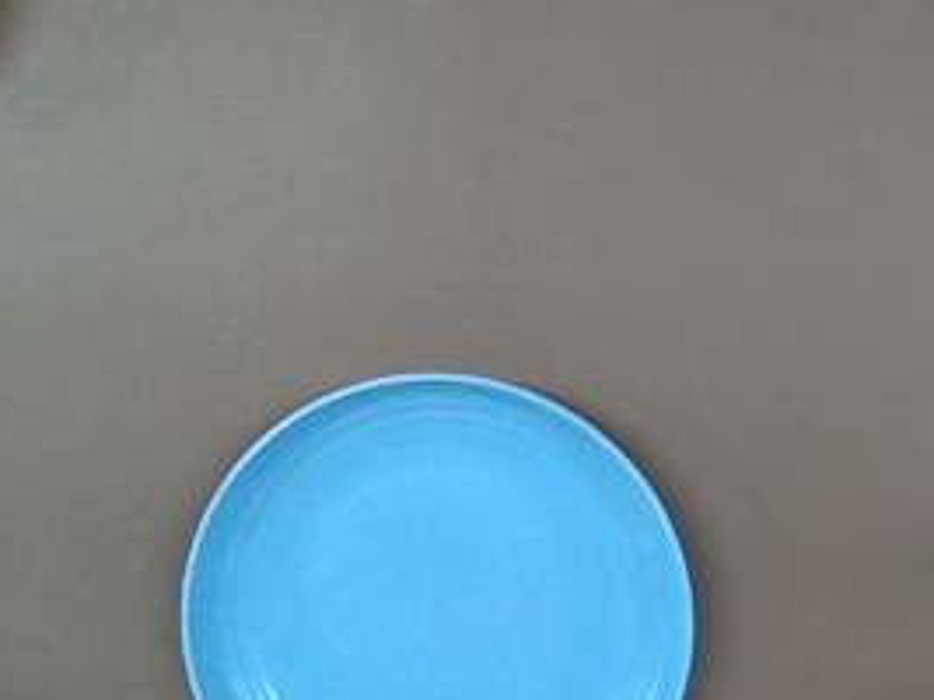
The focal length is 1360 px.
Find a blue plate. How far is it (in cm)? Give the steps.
Location: (435, 586)
Edges: (183, 623), (690, 623)
Size in pixels = 690 - 183 = 507 px
True size: about 19.9 cm
Distance from the camera = focal length * true size / size in pixels = 1360 * 19.9 / 507 = 53.4 cm
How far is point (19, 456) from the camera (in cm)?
53.6
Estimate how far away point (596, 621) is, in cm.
54.3
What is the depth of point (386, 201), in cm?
52.7
